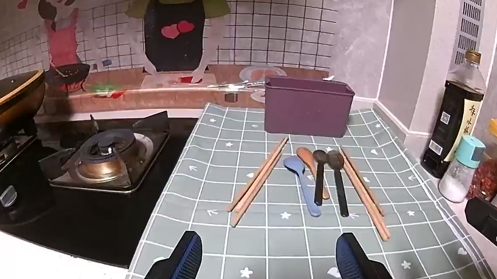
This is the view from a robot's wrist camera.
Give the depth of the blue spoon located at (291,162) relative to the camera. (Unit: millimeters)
459 mm, roughly.

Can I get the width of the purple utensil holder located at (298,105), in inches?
Maybe 7 in.

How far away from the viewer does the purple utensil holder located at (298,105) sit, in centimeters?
The depth is 53 cm.

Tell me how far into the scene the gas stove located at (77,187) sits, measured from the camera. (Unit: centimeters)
The depth is 35 cm.

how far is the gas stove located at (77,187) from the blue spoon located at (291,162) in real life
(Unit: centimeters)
Approximately 38 cm.

